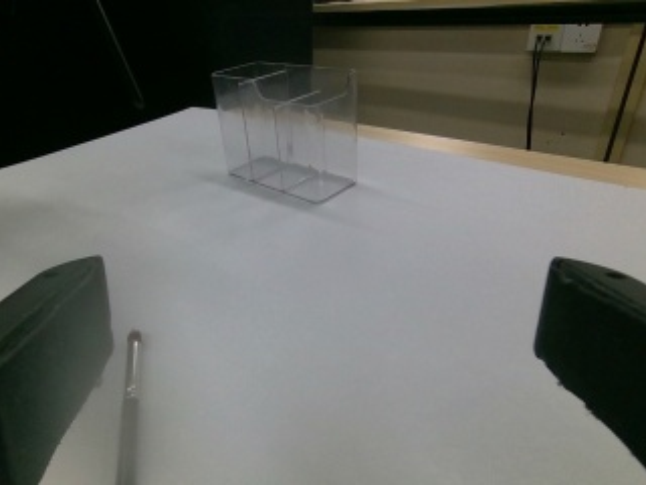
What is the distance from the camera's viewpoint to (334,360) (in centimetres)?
22.6

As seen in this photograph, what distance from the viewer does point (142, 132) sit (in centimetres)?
59.9

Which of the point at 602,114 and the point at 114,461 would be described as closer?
the point at 114,461

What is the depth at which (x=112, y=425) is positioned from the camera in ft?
0.640

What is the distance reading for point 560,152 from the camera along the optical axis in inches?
54.82

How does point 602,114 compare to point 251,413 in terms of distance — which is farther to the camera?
point 602,114

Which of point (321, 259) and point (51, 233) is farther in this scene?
point (51, 233)

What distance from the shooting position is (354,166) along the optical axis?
39.9 cm

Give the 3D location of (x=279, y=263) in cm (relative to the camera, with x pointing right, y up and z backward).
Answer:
(-3.1, -1.5, -30.4)

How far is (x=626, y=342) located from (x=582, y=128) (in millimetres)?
1480

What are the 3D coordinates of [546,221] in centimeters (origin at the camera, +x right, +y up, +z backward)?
(16.2, 1.6, -33.7)

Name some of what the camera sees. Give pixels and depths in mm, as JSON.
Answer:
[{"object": "organizer", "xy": [289, 132], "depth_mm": 359}]

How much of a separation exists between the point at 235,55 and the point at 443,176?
95.4cm

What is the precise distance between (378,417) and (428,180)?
258mm

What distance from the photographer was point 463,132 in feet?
4.997

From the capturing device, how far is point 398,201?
377 millimetres

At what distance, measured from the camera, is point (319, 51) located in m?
1.683

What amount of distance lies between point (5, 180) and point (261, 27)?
963mm
